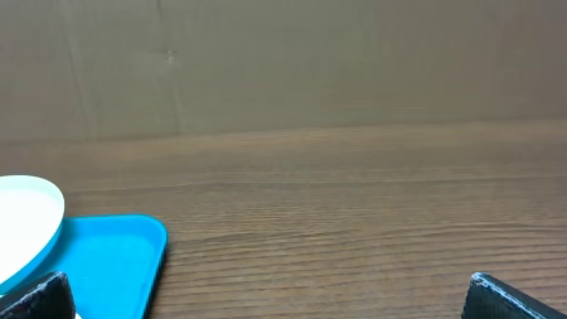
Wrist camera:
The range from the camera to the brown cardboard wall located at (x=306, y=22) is 559 millimeters.
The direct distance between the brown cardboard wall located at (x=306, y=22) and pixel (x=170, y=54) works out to 201 millimeters.
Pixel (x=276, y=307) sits 325 millimeters from the camera.
